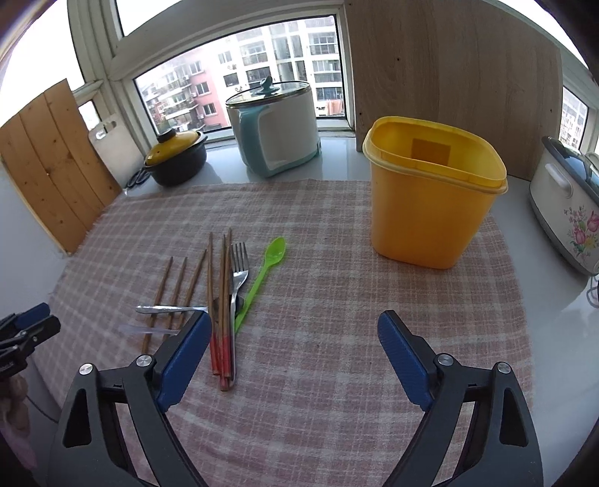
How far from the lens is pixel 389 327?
0.096 metres

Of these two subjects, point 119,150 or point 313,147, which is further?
point 119,150

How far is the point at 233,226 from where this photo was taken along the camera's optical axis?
1.138 ft

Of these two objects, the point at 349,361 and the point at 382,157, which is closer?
the point at 382,157

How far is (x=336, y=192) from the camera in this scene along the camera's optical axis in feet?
1.181

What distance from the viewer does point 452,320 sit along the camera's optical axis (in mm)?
201

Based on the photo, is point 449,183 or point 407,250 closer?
point 449,183

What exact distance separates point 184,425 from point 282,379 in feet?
0.414

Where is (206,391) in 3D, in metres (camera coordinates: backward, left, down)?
(-0.197, 0.094, 0.150)

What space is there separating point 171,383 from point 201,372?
182 mm

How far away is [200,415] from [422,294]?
27.6cm

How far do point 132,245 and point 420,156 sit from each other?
50.2 centimetres

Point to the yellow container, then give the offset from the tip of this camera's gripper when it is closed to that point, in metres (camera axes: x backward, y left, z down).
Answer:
(430,210), offset (-0.050, -0.120, -0.071)

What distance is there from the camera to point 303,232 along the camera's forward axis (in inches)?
12.46

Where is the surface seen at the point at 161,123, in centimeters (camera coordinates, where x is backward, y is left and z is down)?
(-60.3, 45.5, -43.0)

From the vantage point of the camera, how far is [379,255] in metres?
0.272

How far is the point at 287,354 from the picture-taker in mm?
216

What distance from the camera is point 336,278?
0.862 ft
